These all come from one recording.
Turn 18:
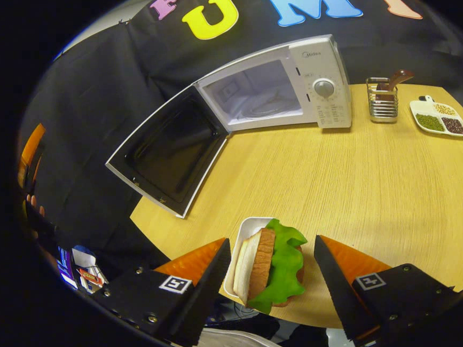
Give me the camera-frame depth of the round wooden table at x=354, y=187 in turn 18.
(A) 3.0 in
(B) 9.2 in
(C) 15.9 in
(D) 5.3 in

(B) 9.2 in

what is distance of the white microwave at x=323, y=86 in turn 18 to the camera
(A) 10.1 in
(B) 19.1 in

(A) 10.1 in

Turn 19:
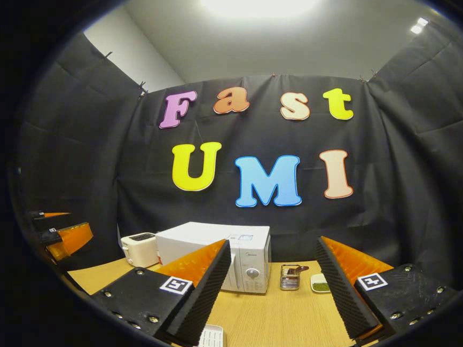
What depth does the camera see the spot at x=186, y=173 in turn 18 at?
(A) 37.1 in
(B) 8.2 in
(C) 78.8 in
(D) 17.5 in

(D) 17.5 in

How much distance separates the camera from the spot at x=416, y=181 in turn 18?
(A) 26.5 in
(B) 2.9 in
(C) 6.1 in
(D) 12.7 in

(C) 6.1 in

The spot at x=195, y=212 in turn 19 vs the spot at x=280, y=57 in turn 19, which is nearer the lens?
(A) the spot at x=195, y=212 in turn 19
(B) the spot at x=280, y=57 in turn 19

(A) the spot at x=195, y=212 in turn 19

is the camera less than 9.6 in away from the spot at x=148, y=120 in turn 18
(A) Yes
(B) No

(B) No

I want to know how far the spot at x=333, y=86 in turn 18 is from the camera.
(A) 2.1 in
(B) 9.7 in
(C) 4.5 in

(B) 9.7 in

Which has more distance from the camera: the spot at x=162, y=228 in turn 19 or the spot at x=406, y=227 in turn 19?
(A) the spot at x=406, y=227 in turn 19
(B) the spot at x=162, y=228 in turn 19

(B) the spot at x=162, y=228 in turn 19

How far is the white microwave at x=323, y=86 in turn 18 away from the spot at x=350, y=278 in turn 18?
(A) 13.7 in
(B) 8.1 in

(A) 13.7 in

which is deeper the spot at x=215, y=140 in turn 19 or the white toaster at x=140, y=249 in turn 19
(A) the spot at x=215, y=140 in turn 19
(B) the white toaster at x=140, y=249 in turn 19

(A) the spot at x=215, y=140 in turn 19

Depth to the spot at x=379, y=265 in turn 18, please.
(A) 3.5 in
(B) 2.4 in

(B) 2.4 in

